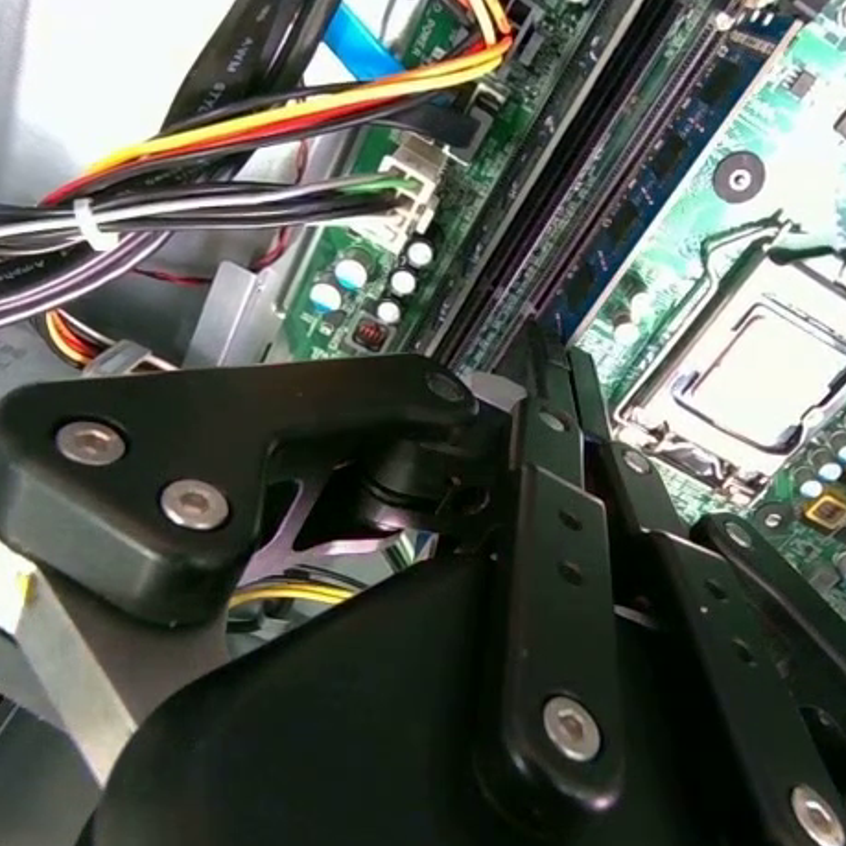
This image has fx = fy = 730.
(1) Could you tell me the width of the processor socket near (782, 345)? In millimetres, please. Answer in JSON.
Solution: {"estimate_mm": 66}
